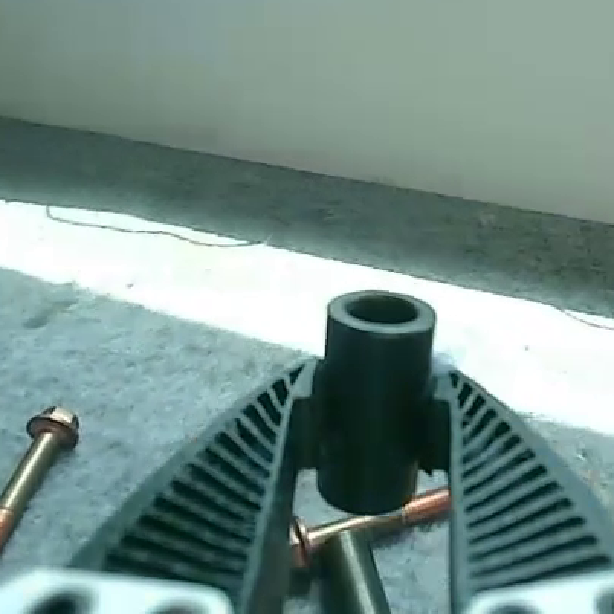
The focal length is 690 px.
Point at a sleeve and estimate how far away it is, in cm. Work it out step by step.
Pixel: (379, 339)
Endpoints: (372, 290), (378, 513)
Apparent size = √((378 − 372)² + (513 − 290)²) = 223 px
Real size ≈ 4.1 cm
Distance from the camera = focal length × real size ÷ apparent size = 690 × 4.1 ÷ 223 = 12.7 cm
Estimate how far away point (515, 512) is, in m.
0.09
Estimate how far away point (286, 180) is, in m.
0.52
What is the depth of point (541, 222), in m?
0.47
